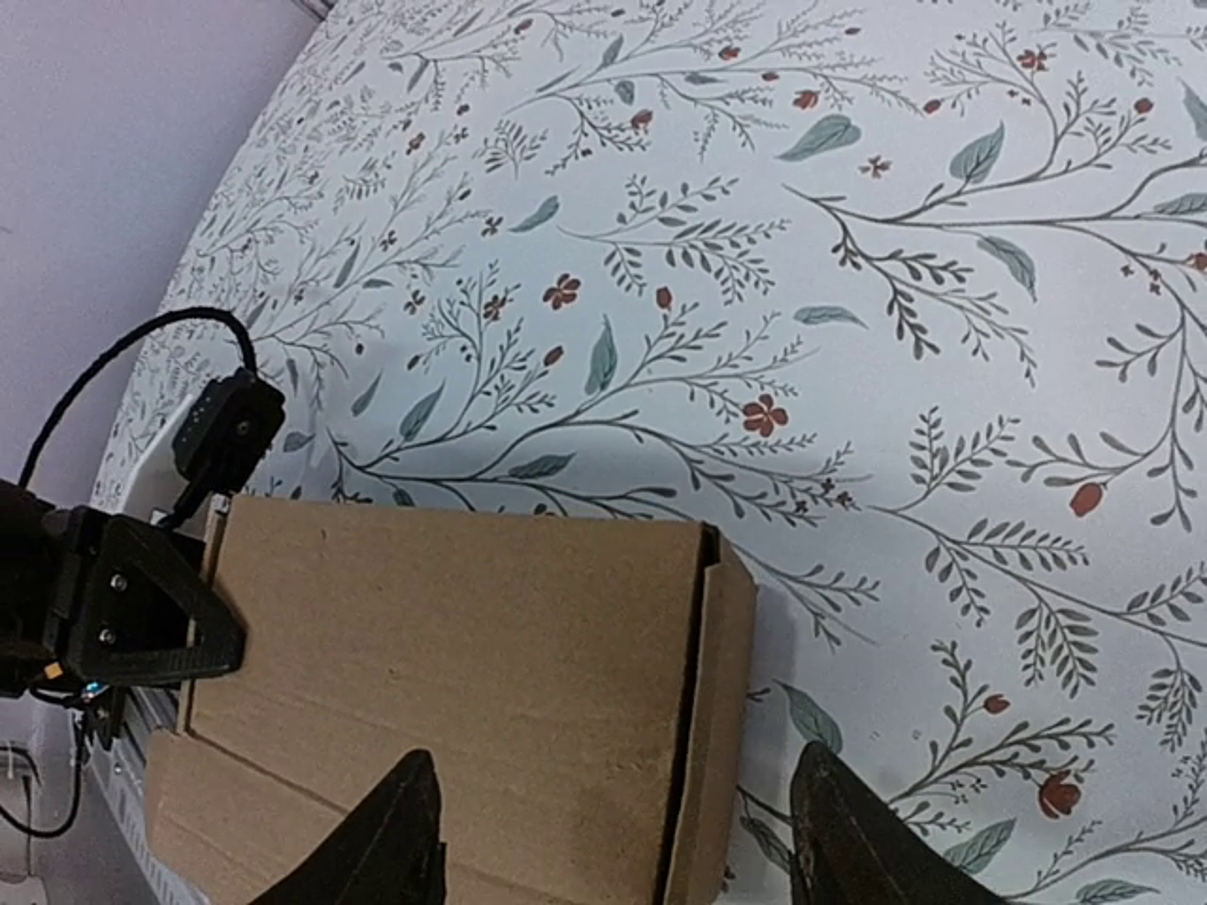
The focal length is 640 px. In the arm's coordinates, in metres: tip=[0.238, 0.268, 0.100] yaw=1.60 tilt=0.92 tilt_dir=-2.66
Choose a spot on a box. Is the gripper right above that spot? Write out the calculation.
Box: pixel (562, 658)
Going straight down, the gripper lands at: (701, 754)
Error right in the image: about -0.030 m
Error up in the image: about 0.022 m
Image right, in the arm's axes = (cos(yaw), sin(yaw)) = (cos(1.60), sin(1.60)) = (-0.029, 1.000)
Image up, in the arm's axes = (-sin(yaw), cos(yaw)) = (-1.000, -0.029)
Move = error right * image right + error up * image up = -0.030 * (-0.029, 1.000) + 0.022 * (-1.000, -0.029) = (-0.021, -0.031) m
Target = tip + move = (0.238, 0.268) + (-0.021, -0.031) = (0.217, 0.237) m
Distance to move = sqrt((-0.021)^2 + (-0.031)^2) = 0.037 m
Lined up (within 0.02 m)? 0.037 >= 0.02, so no
